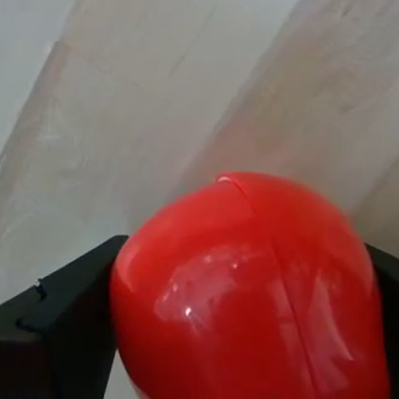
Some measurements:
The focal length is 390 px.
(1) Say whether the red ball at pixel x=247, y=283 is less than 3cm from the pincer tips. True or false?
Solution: False
